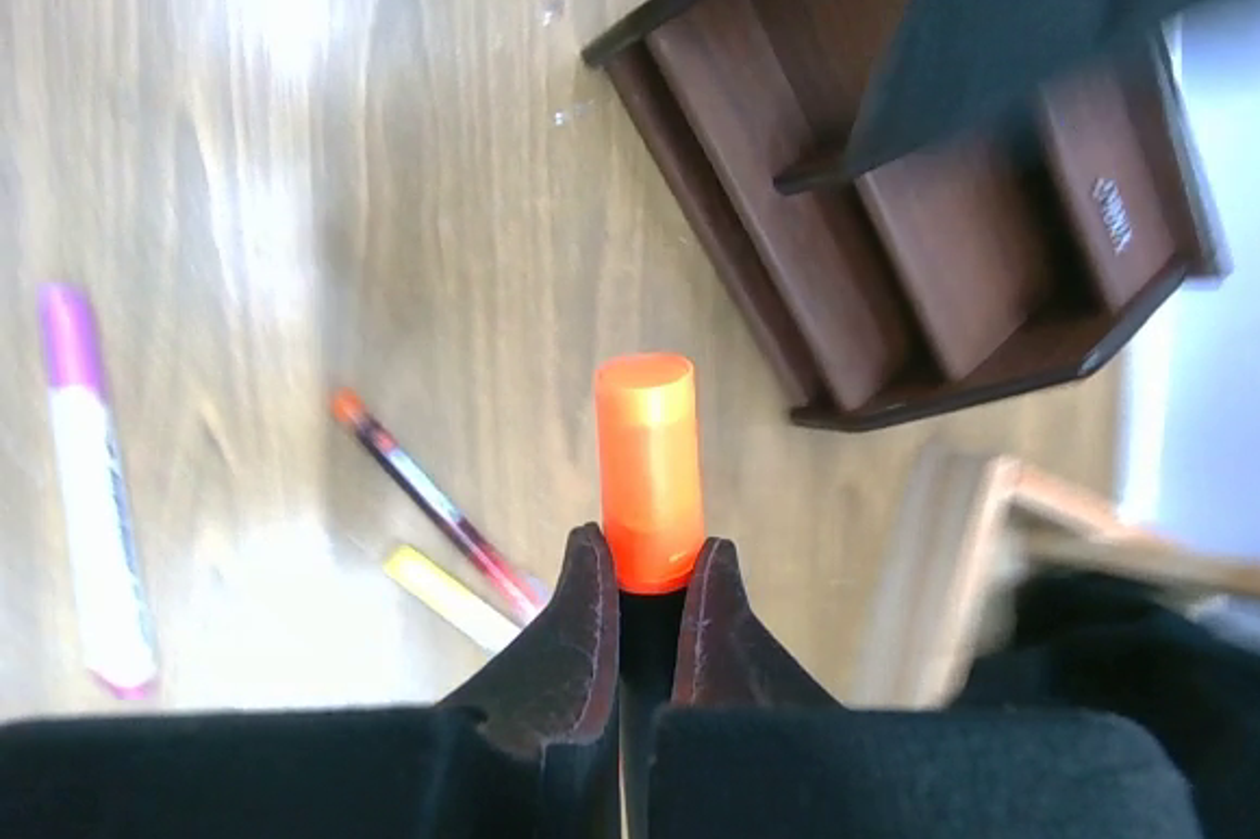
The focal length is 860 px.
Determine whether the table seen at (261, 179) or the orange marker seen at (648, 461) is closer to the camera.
the orange marker
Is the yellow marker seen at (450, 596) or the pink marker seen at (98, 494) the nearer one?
the pink marker
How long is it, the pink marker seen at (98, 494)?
about 0.13 m
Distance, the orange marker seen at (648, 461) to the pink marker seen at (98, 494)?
about 0.23 m
